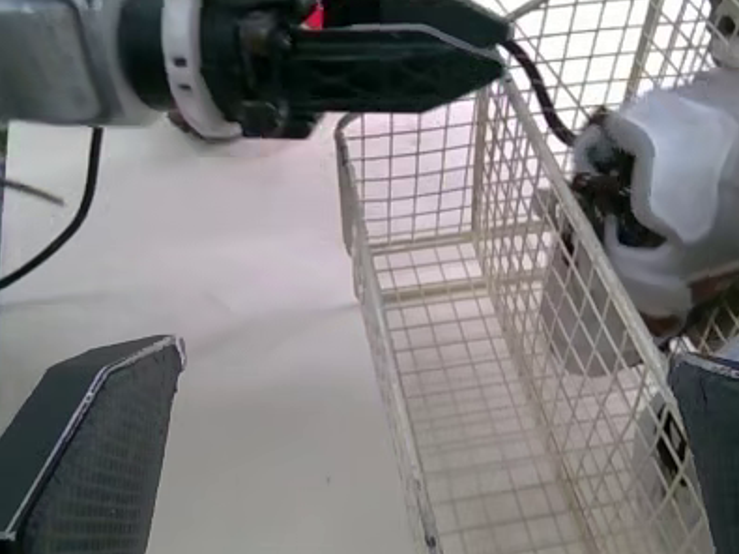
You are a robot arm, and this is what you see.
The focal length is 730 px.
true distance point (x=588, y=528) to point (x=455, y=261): 16.6 cm.
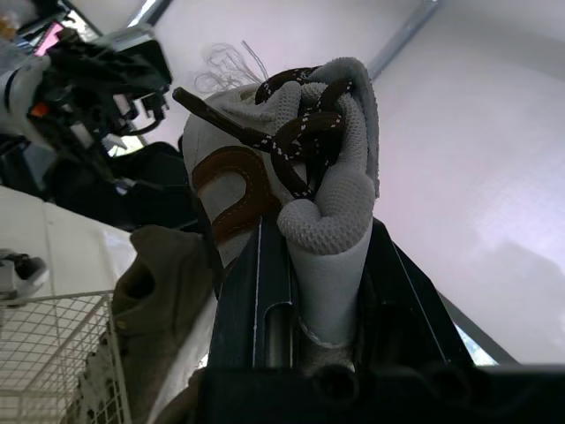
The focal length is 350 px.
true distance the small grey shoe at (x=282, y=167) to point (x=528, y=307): 93.1 cm.
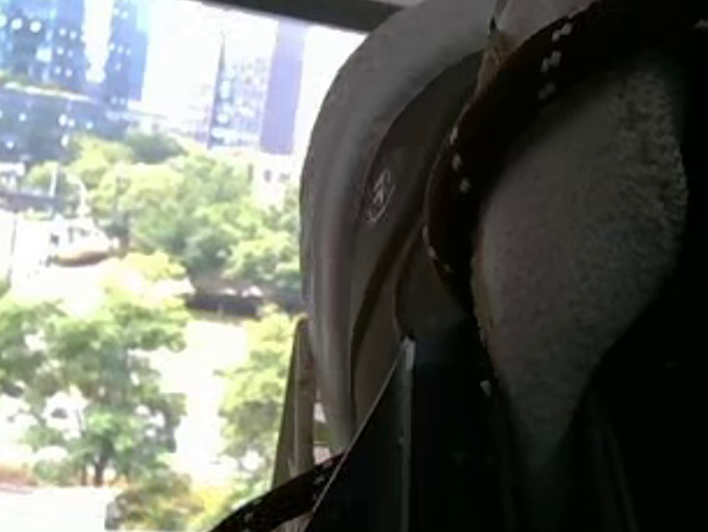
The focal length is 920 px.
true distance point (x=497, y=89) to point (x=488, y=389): 2.3 cm.
